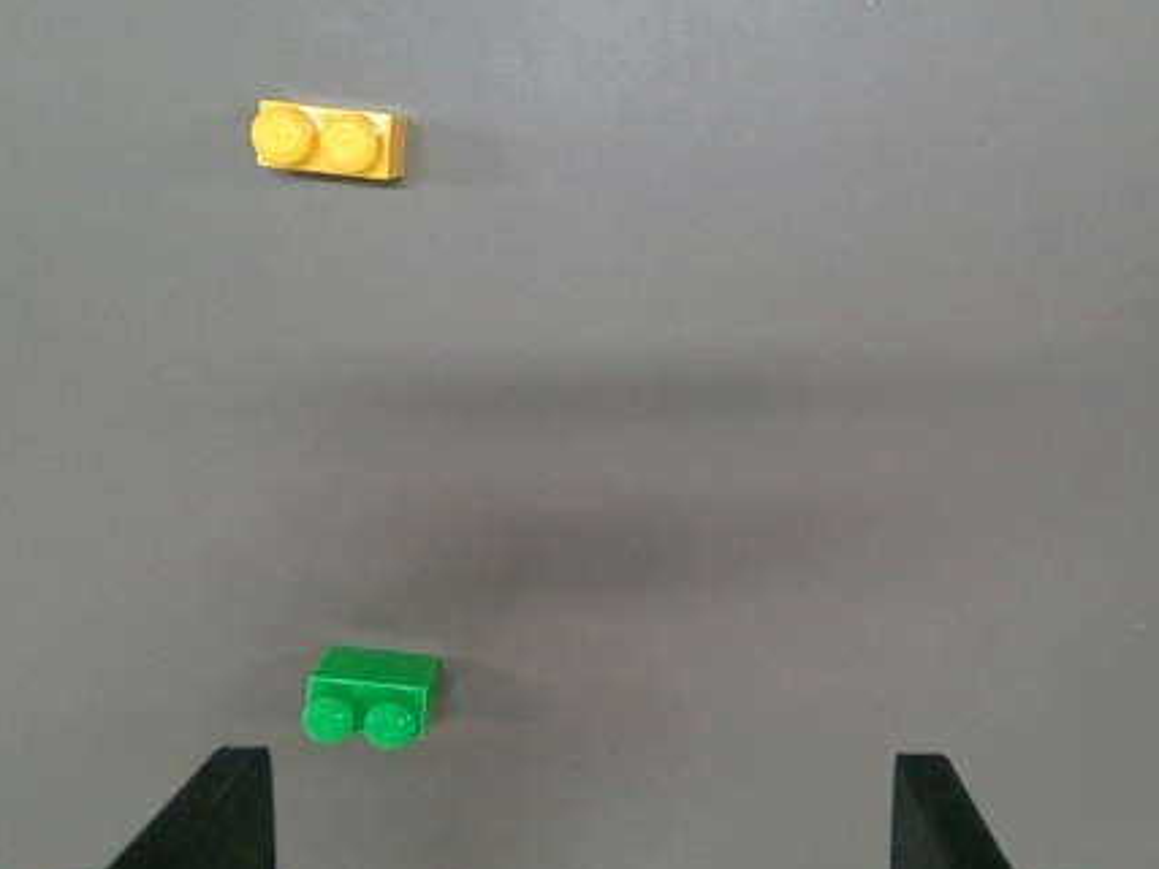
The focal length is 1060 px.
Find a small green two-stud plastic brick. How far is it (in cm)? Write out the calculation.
Pixel: (378, 691)
Opposite edges: (307, 691), (431, 704)
Size in pixels = √((431 − 307)² + (704 − 691)²) = 125 px
Actual size ≈ 6.6 cm
Depth = focal length × actual size ÷ size in pixels = 1060 × 6.6 ÷ 125 = 56.0 cm
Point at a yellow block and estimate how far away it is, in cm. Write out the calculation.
Pixel: (310, 139)
Opposite edges: (250, 132), (402, 148)
Size in pixels = √((402 − 250)² + (148 − 132)²) = 153 px
Actual size ≈ 6.8 cm
Depth = focal length × actual size ÷ size in pixels = 1060 × 6.8 ÷ 153 = 47.1 cm
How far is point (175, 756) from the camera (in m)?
0.60
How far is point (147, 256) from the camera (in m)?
0.54
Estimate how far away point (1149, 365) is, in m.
0.57
